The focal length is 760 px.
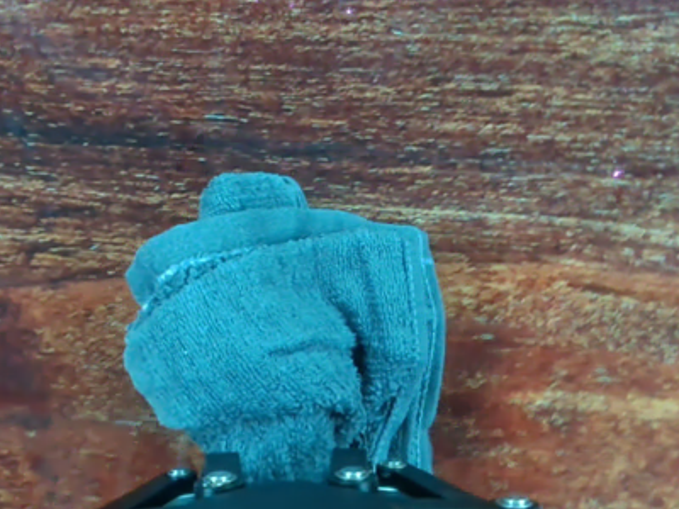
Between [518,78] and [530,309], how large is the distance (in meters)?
0.092

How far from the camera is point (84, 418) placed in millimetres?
288

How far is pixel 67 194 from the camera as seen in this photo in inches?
11.76

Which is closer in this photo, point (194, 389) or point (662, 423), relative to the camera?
point (194, 389)

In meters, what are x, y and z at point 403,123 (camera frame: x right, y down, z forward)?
(0.025, -0.053, 0.309)

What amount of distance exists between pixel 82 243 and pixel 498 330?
0.545 feet

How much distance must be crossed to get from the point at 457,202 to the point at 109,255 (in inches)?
5.46

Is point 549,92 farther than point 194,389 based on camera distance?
Yes

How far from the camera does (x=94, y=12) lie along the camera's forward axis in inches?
12.13

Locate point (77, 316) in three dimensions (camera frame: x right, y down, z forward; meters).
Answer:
(-0.102, 0.024, 0.293)

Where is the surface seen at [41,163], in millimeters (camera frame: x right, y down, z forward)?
(-118, -36, 300)

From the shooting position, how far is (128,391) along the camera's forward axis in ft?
0.952

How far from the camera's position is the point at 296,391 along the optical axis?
0.171 meters

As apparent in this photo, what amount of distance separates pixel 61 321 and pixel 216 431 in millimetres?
143

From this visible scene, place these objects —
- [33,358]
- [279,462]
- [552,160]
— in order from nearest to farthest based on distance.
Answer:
[279,462] < [33,358] < [552,160]

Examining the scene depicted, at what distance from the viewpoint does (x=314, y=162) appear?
306mm

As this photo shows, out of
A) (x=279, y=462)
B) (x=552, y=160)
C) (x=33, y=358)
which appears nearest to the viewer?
(x=279, y=462)

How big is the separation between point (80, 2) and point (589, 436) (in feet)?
0.866

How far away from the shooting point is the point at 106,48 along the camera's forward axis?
0.307 metres

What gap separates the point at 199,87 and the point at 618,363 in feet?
0.644

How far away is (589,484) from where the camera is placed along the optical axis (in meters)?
0.296

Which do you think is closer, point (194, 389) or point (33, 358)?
point (194, 389)

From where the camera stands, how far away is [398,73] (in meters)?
0.312
